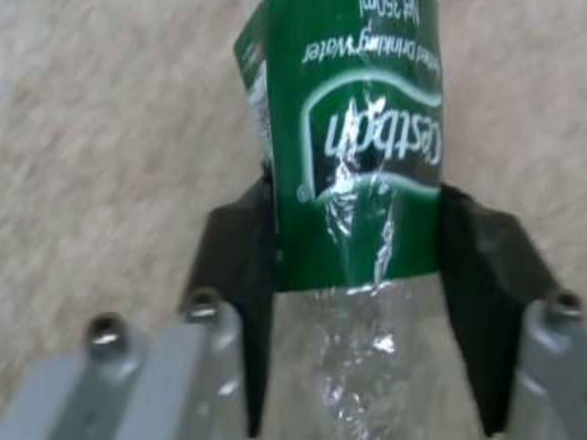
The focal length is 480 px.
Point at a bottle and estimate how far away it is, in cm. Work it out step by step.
Pixel: (339, 43)
Edges: (276, 190), (438, 181)
Size in the image = √((438 − 276)² + (190 − 181)²) = 162 px
True size ≈ 4.1 cm
Distance from the camera = focal length × true size / size in the image = 480 × 4.1 / 162 = 12.1 cm
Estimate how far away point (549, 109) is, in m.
0.183
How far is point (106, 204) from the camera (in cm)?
18.4
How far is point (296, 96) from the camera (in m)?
0.116
